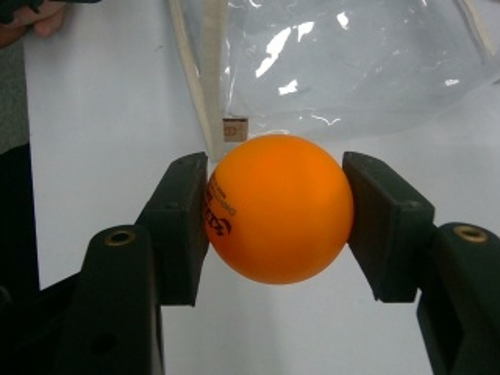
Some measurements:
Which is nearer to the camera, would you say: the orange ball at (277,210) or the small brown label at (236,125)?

That's the orange ball.

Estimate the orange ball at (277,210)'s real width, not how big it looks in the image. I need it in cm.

4.0 centimetres or so.

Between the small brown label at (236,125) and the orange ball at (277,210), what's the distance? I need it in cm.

Close to 15.7 centimetres.

